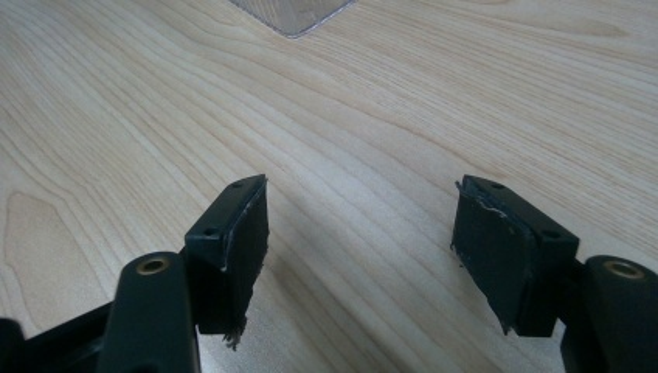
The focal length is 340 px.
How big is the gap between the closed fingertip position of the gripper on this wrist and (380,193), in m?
0.013

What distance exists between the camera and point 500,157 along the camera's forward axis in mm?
121

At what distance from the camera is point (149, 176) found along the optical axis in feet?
0.449

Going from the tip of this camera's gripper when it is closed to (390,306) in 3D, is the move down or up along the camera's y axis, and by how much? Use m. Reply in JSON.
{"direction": "down", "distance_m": 0.029}

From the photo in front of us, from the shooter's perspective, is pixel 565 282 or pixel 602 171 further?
pixel 602 171

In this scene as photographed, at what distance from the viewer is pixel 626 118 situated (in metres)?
0.122

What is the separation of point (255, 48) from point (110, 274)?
0.396 ft

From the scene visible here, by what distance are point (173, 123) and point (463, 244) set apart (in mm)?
130

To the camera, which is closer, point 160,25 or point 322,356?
point 322,356

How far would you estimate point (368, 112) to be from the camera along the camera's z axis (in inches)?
5.50

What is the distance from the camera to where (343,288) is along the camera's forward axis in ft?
0.341

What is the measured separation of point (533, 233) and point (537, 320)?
0.056ft

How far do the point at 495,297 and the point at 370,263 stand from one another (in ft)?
0.140

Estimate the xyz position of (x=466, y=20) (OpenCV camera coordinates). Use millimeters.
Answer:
(66, -80, 162)

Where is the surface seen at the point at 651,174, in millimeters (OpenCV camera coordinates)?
(106, -4, 110)

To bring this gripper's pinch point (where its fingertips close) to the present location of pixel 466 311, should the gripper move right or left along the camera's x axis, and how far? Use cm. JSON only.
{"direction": "right", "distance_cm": 3.1}

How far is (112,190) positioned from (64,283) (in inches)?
1.48

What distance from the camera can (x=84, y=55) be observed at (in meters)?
0.189

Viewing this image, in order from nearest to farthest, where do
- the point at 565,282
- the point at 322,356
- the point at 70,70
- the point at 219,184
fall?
the point at 565,282, the point at 322,356, the point at 219,184, the point at 70,70

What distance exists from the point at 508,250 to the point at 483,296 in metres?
0.037

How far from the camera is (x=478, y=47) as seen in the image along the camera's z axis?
15.1 cm

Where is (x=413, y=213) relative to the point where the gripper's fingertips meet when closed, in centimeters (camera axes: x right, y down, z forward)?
(2.0, 0.3, 0.1)

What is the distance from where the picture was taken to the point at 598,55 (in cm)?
14.0

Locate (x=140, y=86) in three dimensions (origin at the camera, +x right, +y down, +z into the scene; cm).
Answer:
(-9.4, -5.0, 16.8)

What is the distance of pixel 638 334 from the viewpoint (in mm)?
45

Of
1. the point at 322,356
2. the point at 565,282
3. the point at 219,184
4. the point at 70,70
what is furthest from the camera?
the point at 70,70

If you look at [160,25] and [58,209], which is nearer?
[58,209]
